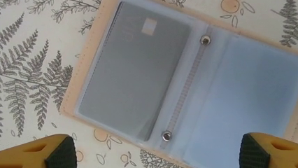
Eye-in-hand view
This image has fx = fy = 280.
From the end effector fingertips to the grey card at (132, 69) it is 10 cm.
